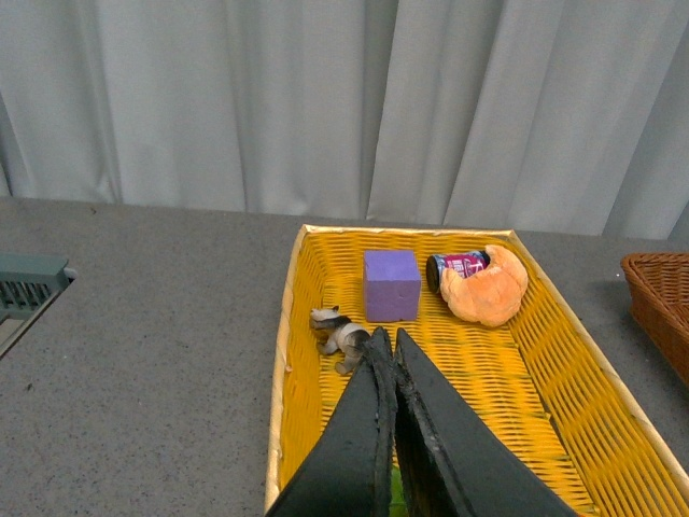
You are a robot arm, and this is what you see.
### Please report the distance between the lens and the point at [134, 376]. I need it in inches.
Its depth is about 16.5 inches.

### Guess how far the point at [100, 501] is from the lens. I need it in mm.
About 323 millimeters from the camera.

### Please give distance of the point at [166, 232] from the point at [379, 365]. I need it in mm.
I get 623 millimeters.

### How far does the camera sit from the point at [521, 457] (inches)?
Depth: 14.3 inches.

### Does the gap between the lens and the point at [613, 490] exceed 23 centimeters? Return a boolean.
true

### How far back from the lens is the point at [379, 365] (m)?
Somewhere near 0.083 meters.

